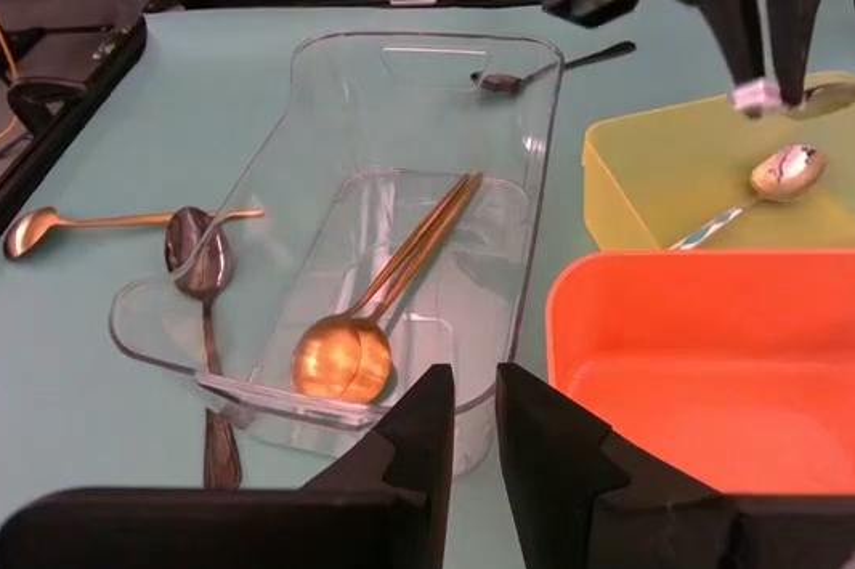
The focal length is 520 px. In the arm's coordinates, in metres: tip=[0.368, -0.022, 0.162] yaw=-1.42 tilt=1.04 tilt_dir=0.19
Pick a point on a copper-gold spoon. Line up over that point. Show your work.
Copper-gold spoon: at (347, 353)
Going straight down, the gripper lands at: (476, 567)
Gap right in the picture ~ -0.063 m
Gap up in the picture ~ 0.100 m
Picture right, in the arm's axes = (cos(yaw), sin(yaw)) = (cos(-1.42), sin(-1.42)) = (0.150, -0.989)
Picture up, in the arm's axes = (-sin(yaw), cos(yaw)) = (0.989, 0.150)
Move = gap right * picture right + gap up * picture up = -0.063 * (0.150, -0.989) + 0.100 * (0.989, 0.150) = (0.089, 0.077) m
New position = tip + move = (0.368, -0.022) + (0.089, 0.077) = (0.457, 0.055) m
Length of the move = sqrt(0.089**2 + 0.077**2) = 0.118 m
Already lined up (within 0.02 m)? 0.118 >= 0.02, so no
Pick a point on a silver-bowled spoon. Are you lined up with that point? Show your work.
Silver-bowled spoon: at (786, 169)
Going straight down, the gripper lands at: (476, 567)
Gap right in the picture ~ 0.220 m
Gap up in the picture ~ 0.224 m
Picture right, in the arm's axes = (cos(yaw), sin(yaw)) = (cos(-1.42), sin(-1.42)) = (0.150, -0.989)
Picture up, in the arm's axes = (-sin(yaw), cos(yaw)) = (0.989, 0.150)
Move = gap right * picture right + gap up * picture up = 0.220 * (0.150, -0.989) + 0.224 * (0.989, 0.150) = (0.255, -0.184) m
New position = tip + move = (0.368, -0.022) + (0.255, -0.184) = (0.623, -0.206) m
Length of the move = sqrt(0.255**2 + (-0.184)**2) = 0.314 m
Lined up (within 0.02 m)? 0.314 >= 0.02, so no
